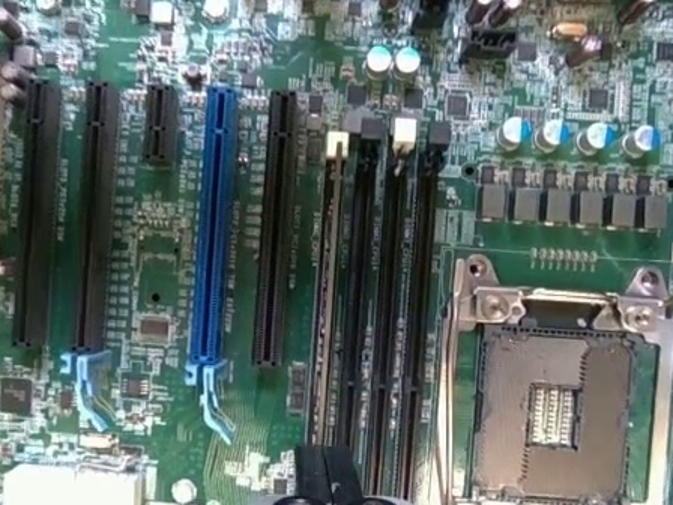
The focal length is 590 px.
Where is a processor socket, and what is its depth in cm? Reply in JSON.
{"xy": [555, 408], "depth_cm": 19.5}
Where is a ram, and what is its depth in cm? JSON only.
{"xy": [329, 292], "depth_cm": 19.8}
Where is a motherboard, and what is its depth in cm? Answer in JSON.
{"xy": [152, 253], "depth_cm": 20.3}
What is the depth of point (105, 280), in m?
0.202
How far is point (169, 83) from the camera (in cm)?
20.2
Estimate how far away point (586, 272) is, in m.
0.195
